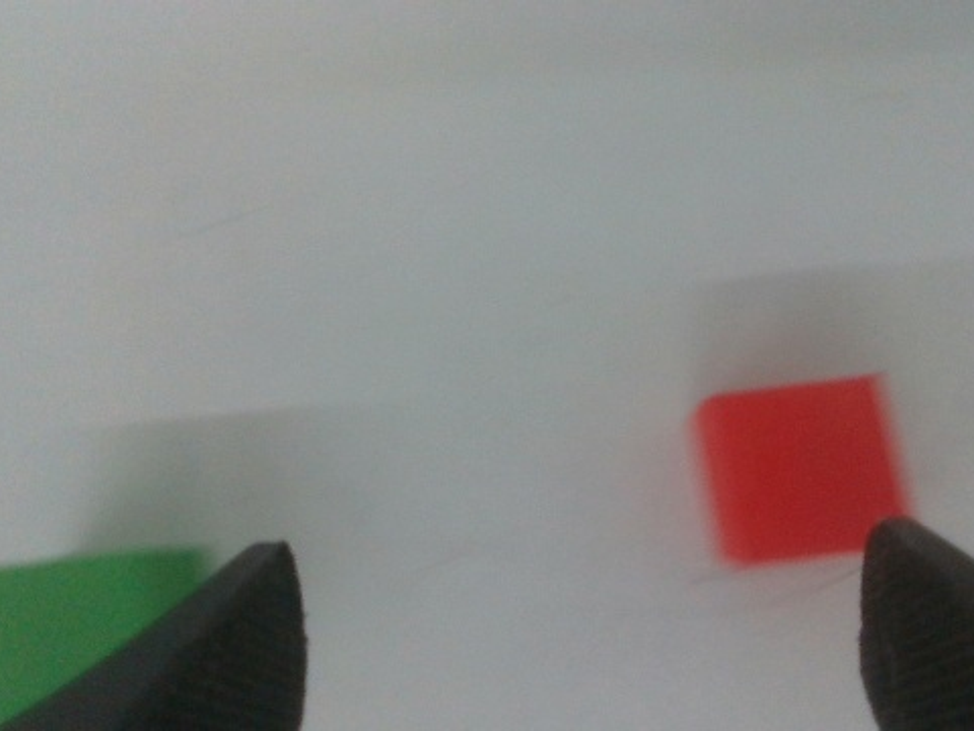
<question>The green cube near (82,618): how far in front of the fingers, along the direction the hand points?</question>
<answer>11.0cm from the fingertips.</answer>
<question>On which side, left or right, of the fingers is the green cube near (82,618)?</question>
<answer>Left, no doubt.</answer>
<question>Estimate how far the red cube near (800,468) sits to the left or right of the gripper tips.</question>
<answer>5.9cm right or so.</answer>
<question>Give the depth of the red cube near (800,468) relative to the camera.</question>
<answer>Estimated at 24.9cm.</answer>
<question>To get the green cube near (82,618) straight ahead of the gripper, up or down in its camera view?</question>
<answer>That's a move down.</answer>
